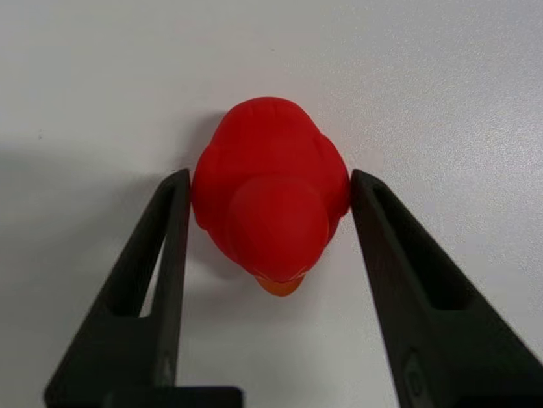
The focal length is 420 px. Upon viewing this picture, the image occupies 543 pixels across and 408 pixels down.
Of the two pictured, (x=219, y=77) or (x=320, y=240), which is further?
(x=219, y=77)

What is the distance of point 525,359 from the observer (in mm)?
76

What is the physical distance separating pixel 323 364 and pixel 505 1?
0.438 ft

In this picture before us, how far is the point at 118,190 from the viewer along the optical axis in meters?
0.140

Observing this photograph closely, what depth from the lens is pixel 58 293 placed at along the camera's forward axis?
0.142 m

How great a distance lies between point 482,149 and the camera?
0.465ft

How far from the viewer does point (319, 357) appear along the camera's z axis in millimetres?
145

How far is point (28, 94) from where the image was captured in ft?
0.452

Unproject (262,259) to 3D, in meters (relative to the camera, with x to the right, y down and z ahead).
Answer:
(-0.003, 0.014, 0.106)

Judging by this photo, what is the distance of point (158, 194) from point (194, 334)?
53 millimetres

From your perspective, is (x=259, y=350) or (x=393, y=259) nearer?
(x=393, y=259)

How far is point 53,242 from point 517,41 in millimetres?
169

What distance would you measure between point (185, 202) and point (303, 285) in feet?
0.165

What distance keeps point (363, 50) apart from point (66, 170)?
10.8 cm

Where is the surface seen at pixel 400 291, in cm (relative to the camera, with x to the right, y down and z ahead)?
(2.9, 2.0, 9.6)

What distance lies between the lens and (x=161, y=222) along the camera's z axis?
11.6cm

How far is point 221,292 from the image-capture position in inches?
5.63

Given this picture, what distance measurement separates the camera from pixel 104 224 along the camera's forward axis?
5.54 inches

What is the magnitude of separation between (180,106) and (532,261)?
128 mm

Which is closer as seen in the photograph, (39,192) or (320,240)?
(320,240)

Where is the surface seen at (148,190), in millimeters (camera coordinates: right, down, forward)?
(-42, -4, 140)
